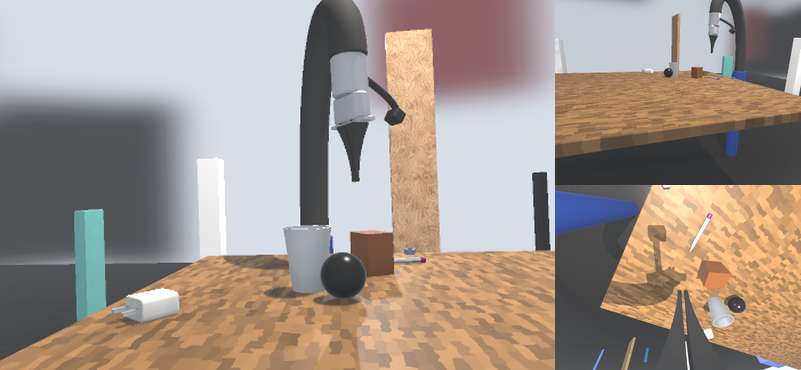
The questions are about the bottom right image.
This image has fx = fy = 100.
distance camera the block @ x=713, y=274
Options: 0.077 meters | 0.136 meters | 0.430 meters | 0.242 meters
0.242 meters
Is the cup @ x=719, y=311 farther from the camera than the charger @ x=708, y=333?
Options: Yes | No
No
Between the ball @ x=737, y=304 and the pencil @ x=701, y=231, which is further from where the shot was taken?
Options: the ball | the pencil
the ball
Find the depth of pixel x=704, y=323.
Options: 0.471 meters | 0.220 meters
0.471 meters
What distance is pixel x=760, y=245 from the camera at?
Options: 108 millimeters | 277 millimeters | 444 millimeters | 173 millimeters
277 millimeters
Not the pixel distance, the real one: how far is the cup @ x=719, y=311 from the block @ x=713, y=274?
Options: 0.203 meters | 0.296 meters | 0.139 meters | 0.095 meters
0.139 meters
